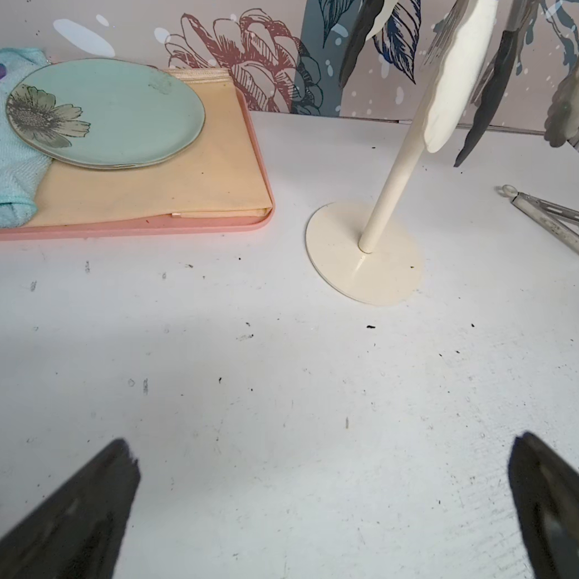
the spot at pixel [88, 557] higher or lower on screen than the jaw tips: lower
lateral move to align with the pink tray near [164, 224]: 149mm to the left
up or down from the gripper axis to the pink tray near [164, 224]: down
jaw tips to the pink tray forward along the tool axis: 273mm
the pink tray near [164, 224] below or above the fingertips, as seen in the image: above
